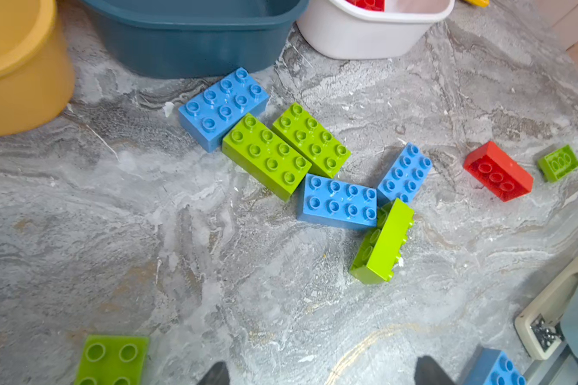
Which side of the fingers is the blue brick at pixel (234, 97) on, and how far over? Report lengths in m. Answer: 0.066 meters left
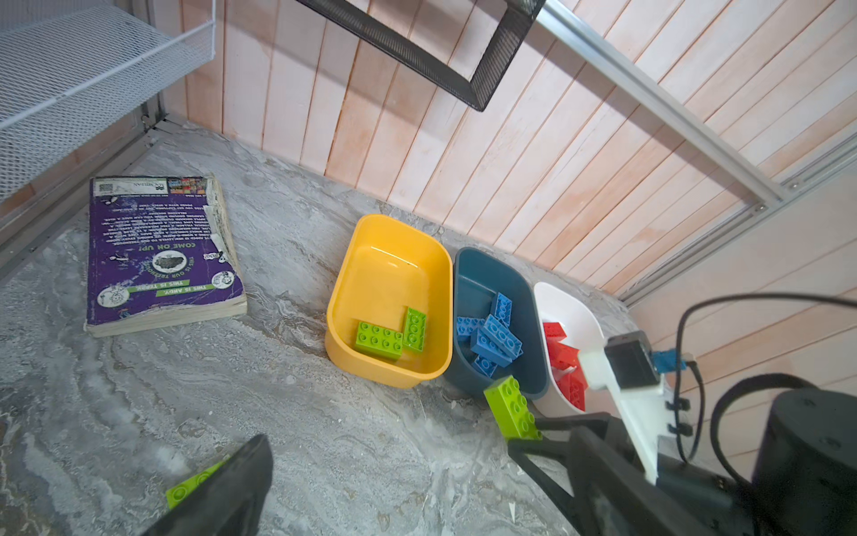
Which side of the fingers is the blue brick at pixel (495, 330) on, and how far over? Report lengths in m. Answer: 0.119 meters right
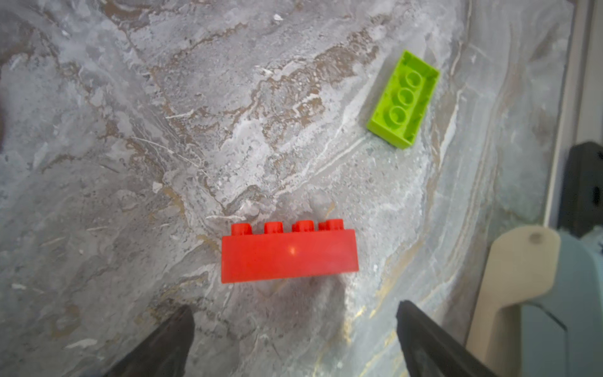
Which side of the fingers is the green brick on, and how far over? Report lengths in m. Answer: 0.075 meters right
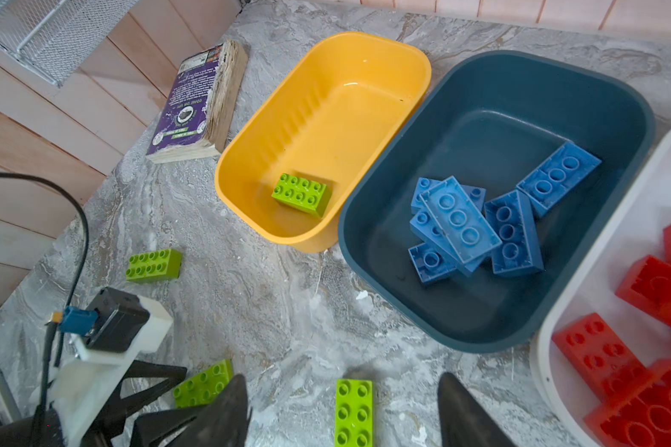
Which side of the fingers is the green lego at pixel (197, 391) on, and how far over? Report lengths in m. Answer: 0.140 meters left
